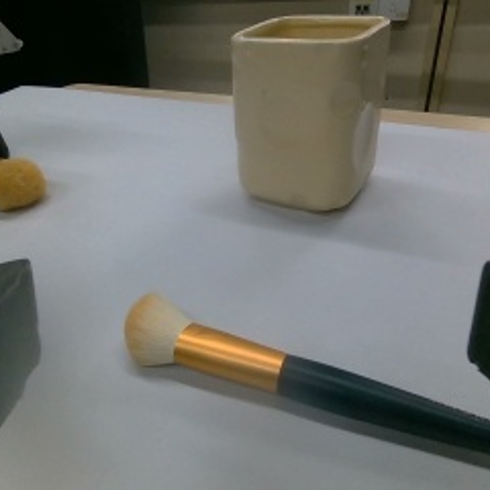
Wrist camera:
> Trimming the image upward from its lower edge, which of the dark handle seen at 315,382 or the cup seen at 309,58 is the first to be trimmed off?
The dark handle
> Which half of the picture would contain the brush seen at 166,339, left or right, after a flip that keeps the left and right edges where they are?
Left
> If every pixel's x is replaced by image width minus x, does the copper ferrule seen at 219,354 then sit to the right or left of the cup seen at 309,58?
Right
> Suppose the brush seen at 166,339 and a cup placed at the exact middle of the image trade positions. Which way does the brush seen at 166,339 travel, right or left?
Right
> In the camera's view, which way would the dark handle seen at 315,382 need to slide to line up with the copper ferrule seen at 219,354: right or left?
Left
